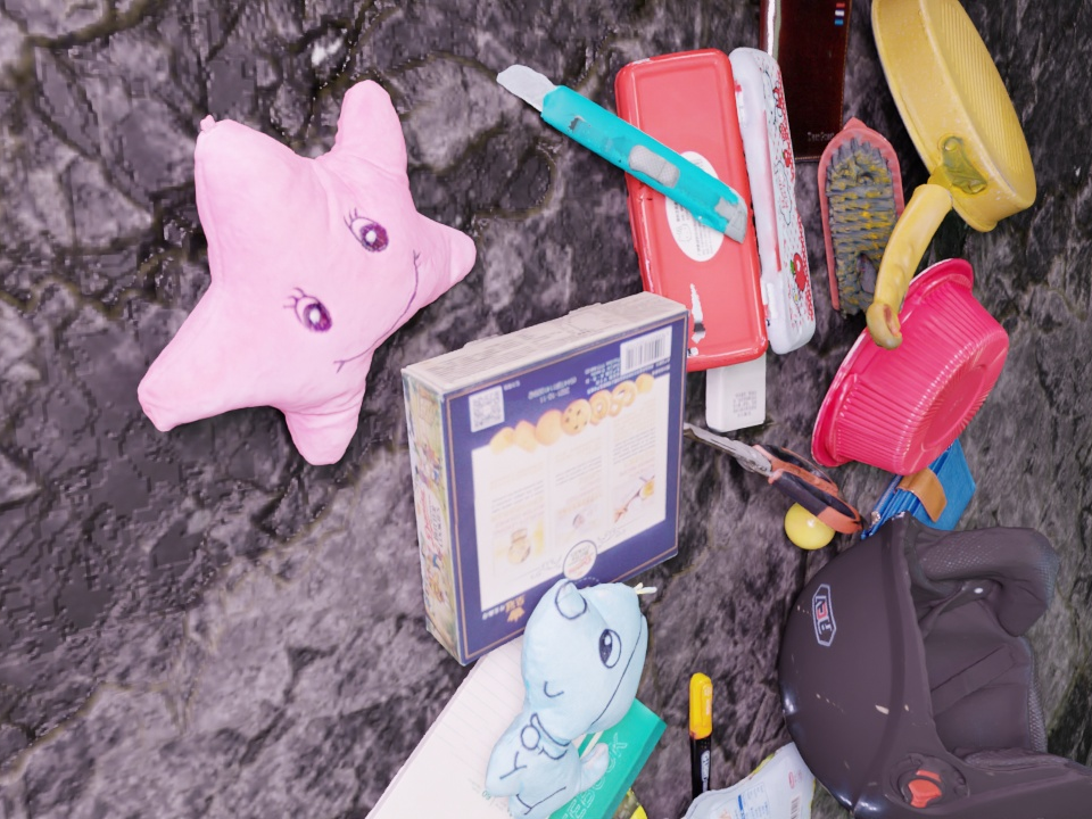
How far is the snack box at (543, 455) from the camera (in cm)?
62.8
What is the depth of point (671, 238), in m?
0.646
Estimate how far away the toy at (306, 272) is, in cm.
50.1
